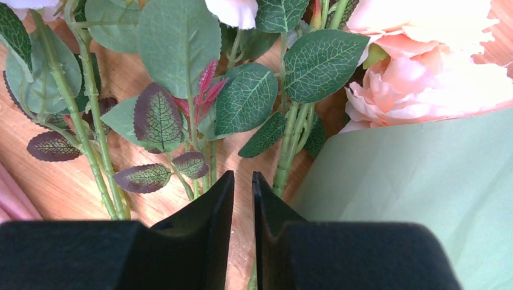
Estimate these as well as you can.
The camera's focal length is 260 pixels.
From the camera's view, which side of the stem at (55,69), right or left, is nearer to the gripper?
right
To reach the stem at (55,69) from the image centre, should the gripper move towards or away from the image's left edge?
towards
